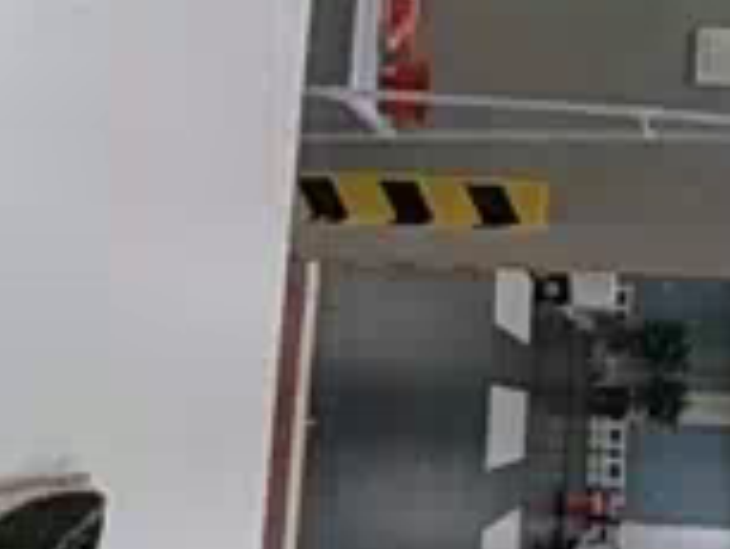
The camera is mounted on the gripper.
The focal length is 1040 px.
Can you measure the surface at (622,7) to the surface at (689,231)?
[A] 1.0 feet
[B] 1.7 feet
B
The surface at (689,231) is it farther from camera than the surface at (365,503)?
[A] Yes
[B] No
B
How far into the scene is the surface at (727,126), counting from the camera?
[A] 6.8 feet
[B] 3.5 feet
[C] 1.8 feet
A
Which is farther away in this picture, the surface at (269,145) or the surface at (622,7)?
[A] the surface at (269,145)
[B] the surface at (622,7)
B
